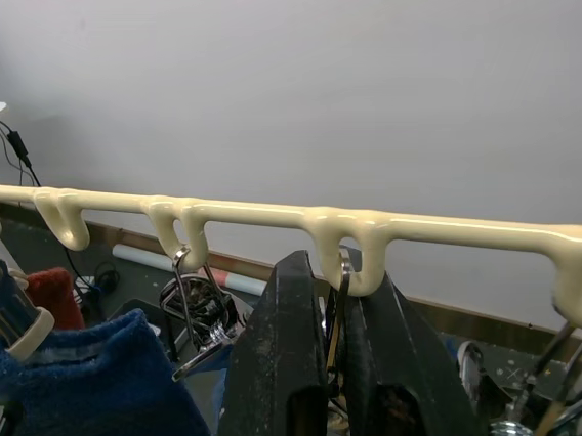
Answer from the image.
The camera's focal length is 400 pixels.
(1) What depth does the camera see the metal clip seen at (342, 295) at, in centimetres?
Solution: 7.9 cm.
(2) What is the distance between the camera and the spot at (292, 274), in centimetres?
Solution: 8.3 cm.
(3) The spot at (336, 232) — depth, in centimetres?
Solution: 7.8 cm.
